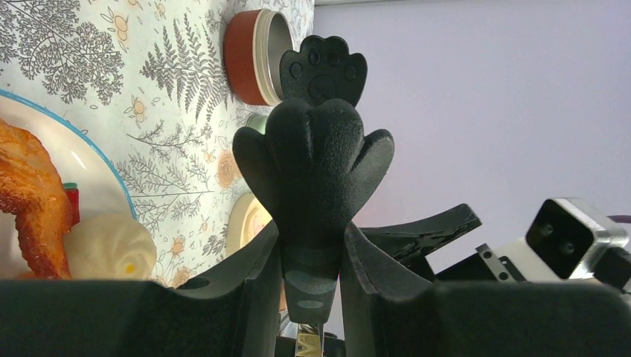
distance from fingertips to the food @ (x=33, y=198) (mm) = 135
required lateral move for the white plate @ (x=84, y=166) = left
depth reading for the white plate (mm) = 191
